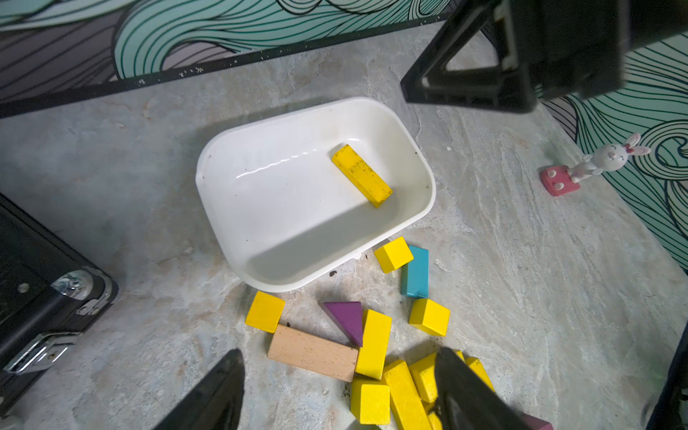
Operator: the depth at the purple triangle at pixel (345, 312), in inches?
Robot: 10 in
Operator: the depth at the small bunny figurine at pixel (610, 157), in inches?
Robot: 15 in
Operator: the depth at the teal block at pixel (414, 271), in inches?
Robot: 12 in
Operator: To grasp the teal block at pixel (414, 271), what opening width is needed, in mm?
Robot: 34 mm
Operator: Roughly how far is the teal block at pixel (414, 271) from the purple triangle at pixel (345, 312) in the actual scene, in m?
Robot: 0.10 m
